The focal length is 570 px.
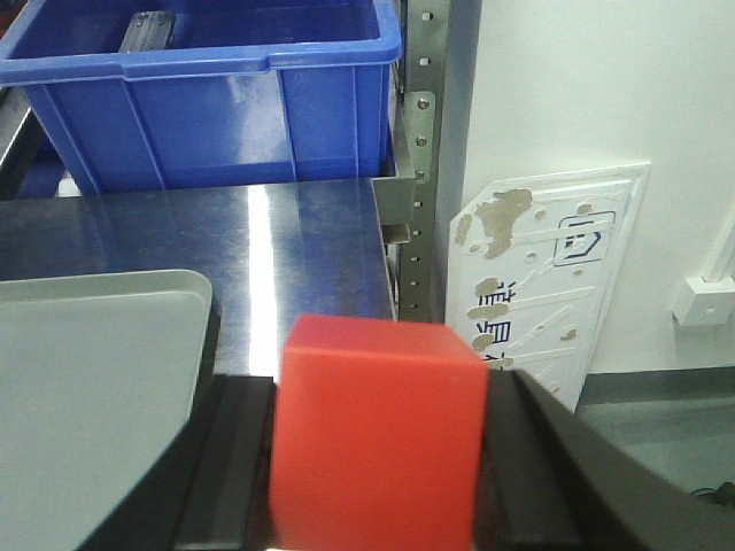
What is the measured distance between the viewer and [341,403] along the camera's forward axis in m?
0.088

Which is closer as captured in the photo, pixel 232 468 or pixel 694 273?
pixel 232 468

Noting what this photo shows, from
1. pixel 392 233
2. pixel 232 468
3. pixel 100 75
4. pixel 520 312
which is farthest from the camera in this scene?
pixel 520 312

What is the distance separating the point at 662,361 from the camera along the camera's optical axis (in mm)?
1225

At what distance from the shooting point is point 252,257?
19.28 inches

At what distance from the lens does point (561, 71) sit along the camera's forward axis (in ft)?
2.508

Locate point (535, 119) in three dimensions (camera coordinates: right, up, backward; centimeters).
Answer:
(23.6, 19.3, -80.6)

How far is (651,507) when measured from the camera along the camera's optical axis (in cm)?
6.8

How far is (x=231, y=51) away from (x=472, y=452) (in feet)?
1.510

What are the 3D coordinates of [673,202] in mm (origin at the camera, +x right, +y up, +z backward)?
(500, 88, -939)

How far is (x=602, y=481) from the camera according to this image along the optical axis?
7.3 centimetres

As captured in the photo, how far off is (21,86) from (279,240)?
25.2 cm

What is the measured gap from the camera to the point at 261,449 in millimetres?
88

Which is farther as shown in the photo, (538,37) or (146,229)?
(538,37)

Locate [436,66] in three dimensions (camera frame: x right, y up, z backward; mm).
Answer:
(81, 226, -674)

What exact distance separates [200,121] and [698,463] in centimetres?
129.3

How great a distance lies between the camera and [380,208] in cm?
62.6

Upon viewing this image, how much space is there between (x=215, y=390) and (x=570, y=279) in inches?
38.52

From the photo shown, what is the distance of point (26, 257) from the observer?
0.504 metres

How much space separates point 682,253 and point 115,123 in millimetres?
942

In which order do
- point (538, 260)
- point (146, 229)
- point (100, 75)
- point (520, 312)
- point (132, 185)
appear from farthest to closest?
point (520, 312)
point (538, 260)
point (132, 185)
point (146, 229)
point (100, 75)

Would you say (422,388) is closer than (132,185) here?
Yes

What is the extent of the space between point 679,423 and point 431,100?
107.4cm
